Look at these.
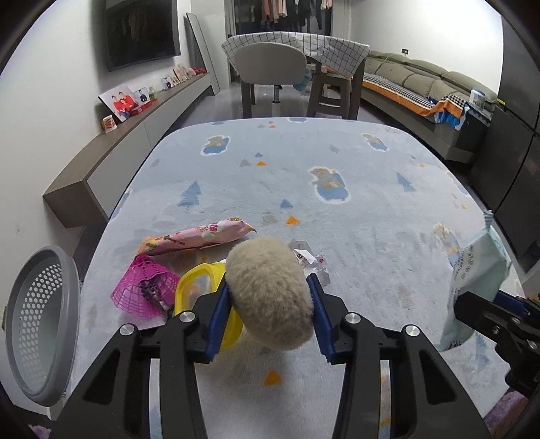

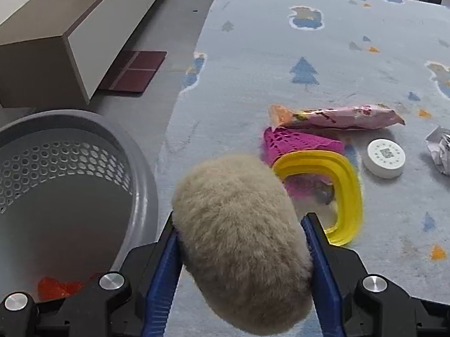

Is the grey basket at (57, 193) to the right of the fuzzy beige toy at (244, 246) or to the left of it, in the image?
Left

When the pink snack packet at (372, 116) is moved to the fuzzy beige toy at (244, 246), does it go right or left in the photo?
Left

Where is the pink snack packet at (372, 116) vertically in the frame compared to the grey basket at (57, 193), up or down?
Up

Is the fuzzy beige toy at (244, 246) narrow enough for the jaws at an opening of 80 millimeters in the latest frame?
Yes

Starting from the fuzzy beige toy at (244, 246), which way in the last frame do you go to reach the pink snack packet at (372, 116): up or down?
Up

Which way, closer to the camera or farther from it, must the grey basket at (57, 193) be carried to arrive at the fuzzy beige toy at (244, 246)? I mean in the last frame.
Closer

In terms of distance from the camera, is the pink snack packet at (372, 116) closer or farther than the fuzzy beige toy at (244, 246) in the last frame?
Farther

